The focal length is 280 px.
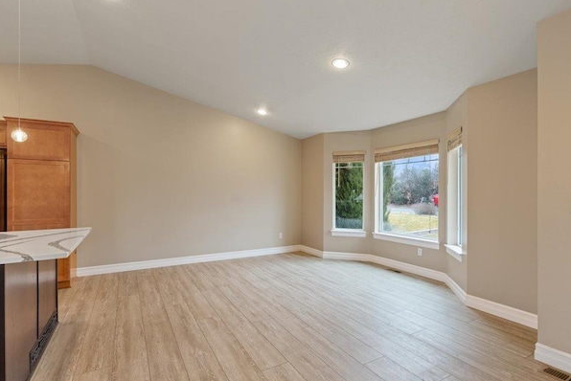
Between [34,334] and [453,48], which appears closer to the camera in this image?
[34,334]

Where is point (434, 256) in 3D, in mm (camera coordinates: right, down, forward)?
(2240, 989, 4208)

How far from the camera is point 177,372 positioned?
202cm

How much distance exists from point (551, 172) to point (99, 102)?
224 inches

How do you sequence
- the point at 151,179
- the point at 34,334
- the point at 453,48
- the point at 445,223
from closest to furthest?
the point at 34,334
the point at 453,48
the point at 445,223
the point at 151,179

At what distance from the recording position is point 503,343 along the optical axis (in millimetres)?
2419

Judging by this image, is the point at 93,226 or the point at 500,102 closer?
the point at 500,102

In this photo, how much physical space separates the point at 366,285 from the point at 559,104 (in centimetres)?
282

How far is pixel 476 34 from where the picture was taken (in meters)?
2.41

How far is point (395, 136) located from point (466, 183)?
173 cm

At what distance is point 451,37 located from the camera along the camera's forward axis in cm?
249

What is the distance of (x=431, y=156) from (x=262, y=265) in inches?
131

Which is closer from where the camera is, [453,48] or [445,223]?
[453,48]

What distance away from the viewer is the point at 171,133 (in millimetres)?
5013

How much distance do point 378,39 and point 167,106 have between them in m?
3.80

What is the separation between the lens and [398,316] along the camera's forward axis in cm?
295

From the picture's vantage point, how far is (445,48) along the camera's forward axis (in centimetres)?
264

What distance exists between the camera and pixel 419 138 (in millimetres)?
4452

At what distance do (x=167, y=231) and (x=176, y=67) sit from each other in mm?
2700

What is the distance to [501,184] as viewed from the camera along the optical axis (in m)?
3.00

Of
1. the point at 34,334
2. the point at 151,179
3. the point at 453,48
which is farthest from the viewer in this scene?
the point at 151,179

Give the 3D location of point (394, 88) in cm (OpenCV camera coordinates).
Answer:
(137, -128, 354)

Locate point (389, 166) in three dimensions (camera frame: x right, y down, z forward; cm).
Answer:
(188, -44, 508)
